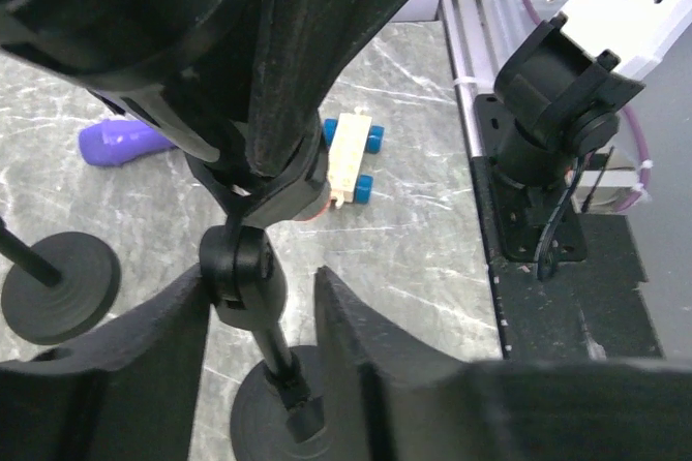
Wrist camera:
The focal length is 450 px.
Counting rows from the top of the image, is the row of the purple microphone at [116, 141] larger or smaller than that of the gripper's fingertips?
Smaller

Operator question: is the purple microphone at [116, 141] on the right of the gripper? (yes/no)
No

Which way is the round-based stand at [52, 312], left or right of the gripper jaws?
left

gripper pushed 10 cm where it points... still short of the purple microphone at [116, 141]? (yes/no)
Yes

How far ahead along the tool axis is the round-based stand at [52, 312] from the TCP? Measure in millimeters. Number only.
103

